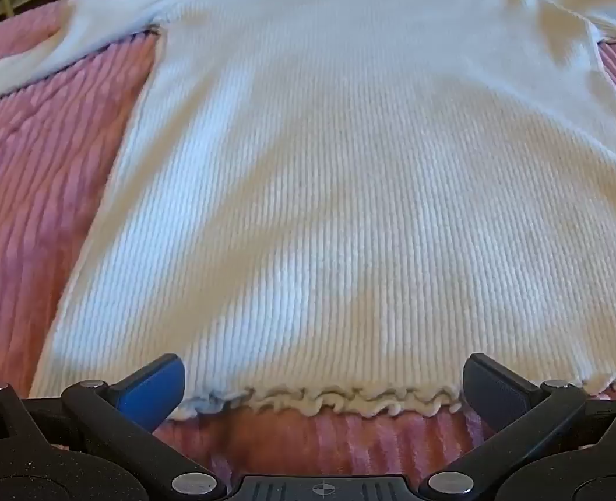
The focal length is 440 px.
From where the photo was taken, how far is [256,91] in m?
0.273

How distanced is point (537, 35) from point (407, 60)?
134 millimetres

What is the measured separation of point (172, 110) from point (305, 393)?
19.9cm

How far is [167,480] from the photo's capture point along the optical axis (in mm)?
65

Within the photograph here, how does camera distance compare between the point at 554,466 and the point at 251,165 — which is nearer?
the point at 554,466

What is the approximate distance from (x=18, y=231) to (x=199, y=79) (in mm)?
159

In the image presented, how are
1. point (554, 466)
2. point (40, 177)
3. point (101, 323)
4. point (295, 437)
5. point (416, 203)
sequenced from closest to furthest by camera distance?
point (554, 466) < point (295, 437) < point (101, 323) < point (416, 203) < point (40, 177)

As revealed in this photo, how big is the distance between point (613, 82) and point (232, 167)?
0.293 meters

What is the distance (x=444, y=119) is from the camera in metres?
0.248

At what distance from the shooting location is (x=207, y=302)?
191 millimetres

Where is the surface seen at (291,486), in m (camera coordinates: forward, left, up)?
(0.062, 0.003, -0.037)

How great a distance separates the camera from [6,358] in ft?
0.626

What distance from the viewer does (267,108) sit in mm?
263

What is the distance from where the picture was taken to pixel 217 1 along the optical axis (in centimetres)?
35.6

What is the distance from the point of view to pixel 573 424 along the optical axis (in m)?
0.077

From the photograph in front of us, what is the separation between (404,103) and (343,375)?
0.563 ft

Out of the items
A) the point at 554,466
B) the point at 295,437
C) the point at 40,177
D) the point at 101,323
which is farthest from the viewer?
the point at 40,177

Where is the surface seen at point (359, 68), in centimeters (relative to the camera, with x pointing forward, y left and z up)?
(28.2, -3.4, 12.4)

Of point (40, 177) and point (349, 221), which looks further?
point (40, 177)

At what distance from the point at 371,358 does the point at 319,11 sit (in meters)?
0.293

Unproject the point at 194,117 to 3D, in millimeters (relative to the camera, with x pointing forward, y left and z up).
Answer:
(260, 71, 83)

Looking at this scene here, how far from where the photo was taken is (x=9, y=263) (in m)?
0.217

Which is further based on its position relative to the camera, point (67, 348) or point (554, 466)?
point (67, 348)
